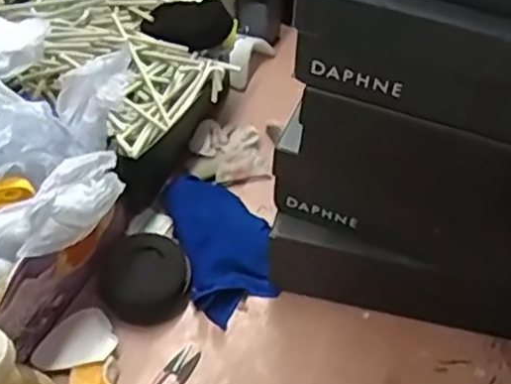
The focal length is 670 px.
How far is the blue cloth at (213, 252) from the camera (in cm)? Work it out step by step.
Edge pixels: (180, 175), (226, 329)
Actual span ≈ 18.0 cm
Span in pixels = √((226 − 180)² + (329 − 175)²) = 161 px
Depth = focal length × actual span / span in pixels = 670 × 18.0 / 161 = 74.9 cm
